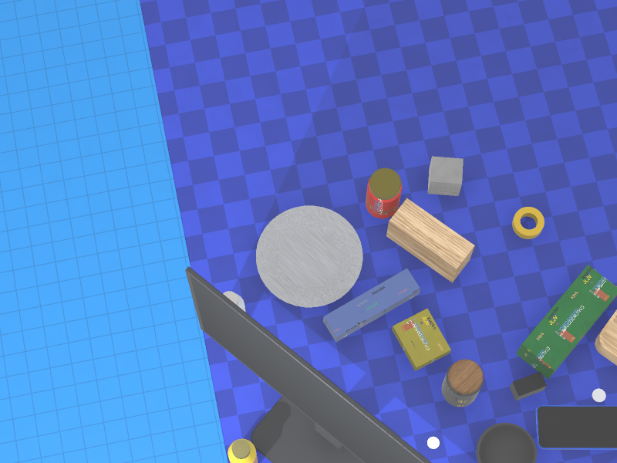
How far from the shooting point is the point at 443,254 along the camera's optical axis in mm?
2480

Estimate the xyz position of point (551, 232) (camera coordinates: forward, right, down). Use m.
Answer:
(2.584, 0.444, 0.002)

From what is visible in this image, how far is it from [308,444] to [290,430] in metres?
0.039

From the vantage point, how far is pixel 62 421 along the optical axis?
3365 mm

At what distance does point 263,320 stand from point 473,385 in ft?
1.315

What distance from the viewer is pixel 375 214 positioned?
2.575 meters

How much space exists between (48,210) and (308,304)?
121.9 centimetres

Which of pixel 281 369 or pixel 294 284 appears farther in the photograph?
pixel 294 284

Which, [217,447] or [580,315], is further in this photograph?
[217,447]

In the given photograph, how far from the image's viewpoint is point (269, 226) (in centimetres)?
257.2

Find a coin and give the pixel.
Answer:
[598,395]

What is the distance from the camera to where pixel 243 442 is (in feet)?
7.653

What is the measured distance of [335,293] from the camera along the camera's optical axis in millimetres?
2532

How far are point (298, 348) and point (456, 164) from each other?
43.9cm

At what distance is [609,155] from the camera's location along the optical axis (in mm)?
2634

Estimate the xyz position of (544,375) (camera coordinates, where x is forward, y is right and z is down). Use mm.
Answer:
(2488, 416, 253)

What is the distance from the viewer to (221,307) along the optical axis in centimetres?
210.2
